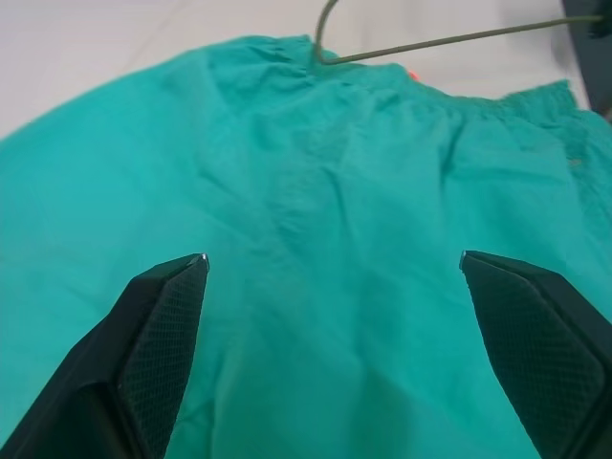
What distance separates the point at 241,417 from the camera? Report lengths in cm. 14.8 centimeters
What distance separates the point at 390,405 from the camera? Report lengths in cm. 15.5 centimeters
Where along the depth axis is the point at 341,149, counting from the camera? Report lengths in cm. 23.0 centimeters
